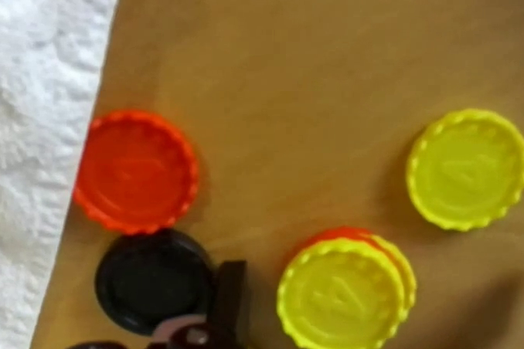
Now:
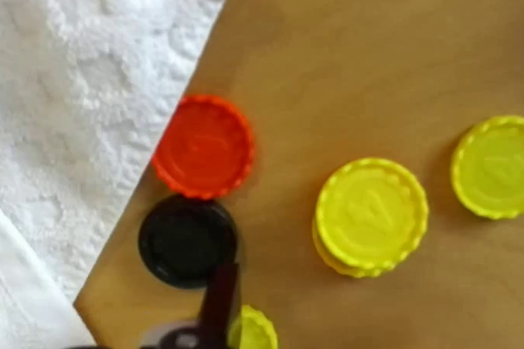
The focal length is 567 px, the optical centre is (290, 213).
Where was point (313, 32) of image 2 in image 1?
[240, 13]
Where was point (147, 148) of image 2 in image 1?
[63, 186]
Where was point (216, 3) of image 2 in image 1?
out of view
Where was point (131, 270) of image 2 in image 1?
[85, 323]
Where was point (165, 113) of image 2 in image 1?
[75, 141]
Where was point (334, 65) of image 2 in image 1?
[273, 49]
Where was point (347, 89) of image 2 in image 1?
[294, 75]
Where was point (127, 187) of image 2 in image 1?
[51, 234]
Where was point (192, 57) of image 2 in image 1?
[92, 68]
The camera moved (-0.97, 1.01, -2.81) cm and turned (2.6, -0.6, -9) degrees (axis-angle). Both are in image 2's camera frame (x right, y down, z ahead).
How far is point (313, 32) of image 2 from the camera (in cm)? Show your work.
Match in image 1: (240, 13)
Lens distortion: small
Corrected for the turn = (240, 13) rotated by (-2.6, 0.6, 9) degrees = (276, 37)
Parallax in x = 276 - 313 = -37 px
Pixels from centre = 276 - 290 = -14 px
Depth = (focal length * move right - pixels from centre * move ahead) / parallax = (567 * (-0.97) - (-14) * (-2.81)) / (-37) = (-549.99 - 39.34) / (-37) = -589.33 / (-37) = 15.9 cm
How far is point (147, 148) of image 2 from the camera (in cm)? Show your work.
Match in image 1: (63, 186)
Lens distortion: small
Corrected for the turn = (63, 186) rotated by (-2.6, 0.6, 9) degrees = (75, 177)
Parallax in x = 75 - 147 = -72 px
Pixels from centre = 75 - 290 = -215 px
Depth = (focal length * move right - pixels from centre * move ahead) / parallax = (567 * (-0.97) - (-215) * (-2.81)) / (-72) = (-549.99 - 604.15) / (-72) = -1154.14 / (-72) = 16.0 cm
